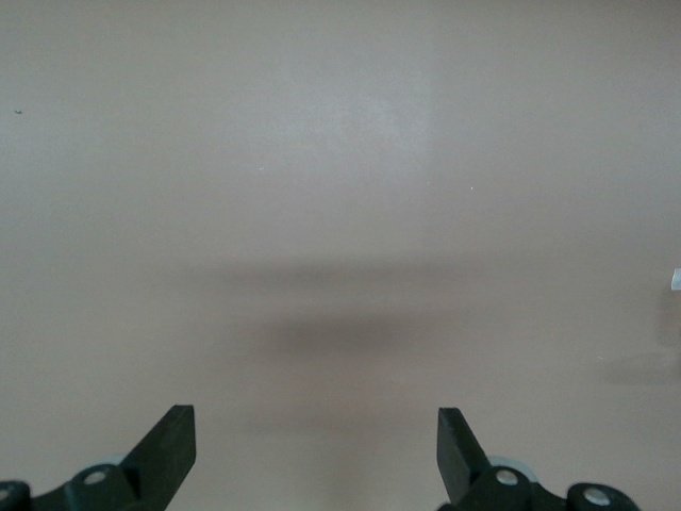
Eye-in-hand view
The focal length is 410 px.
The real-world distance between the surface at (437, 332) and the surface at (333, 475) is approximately 27.4 centimeters.
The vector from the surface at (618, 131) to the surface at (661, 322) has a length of 27.6 centimeters.
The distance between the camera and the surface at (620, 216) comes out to 55.0 centimeters.
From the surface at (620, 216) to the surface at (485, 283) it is 20.0 centimeters.
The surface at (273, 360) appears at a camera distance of 58.8 centimeters.
